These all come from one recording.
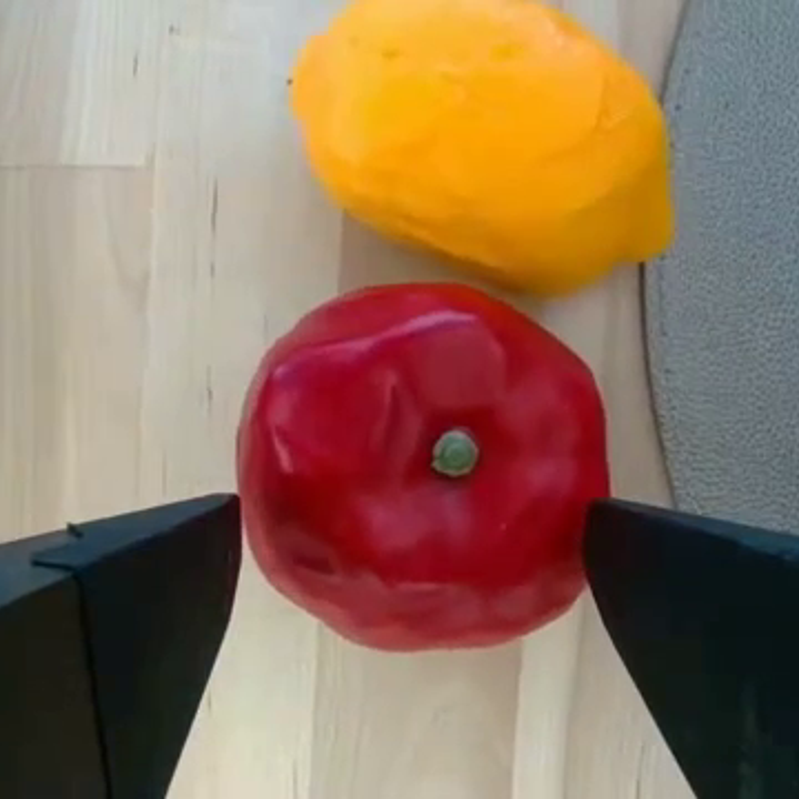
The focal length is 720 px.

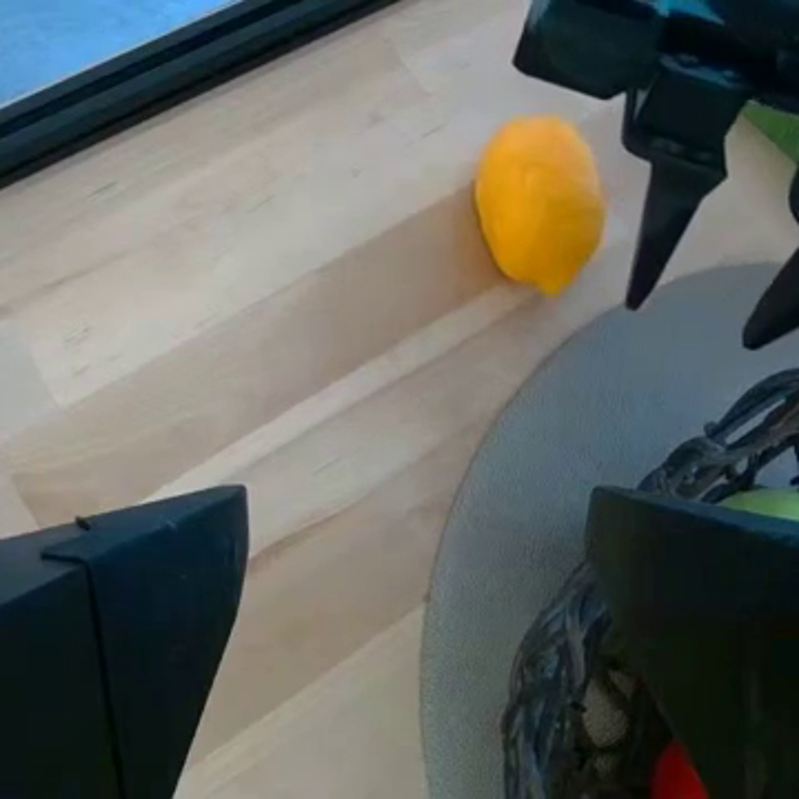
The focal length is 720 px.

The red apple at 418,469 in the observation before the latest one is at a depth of 0.105 m.
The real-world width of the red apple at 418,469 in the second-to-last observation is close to 0.056 m.
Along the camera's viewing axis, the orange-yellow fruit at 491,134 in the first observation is 0.126 m out.
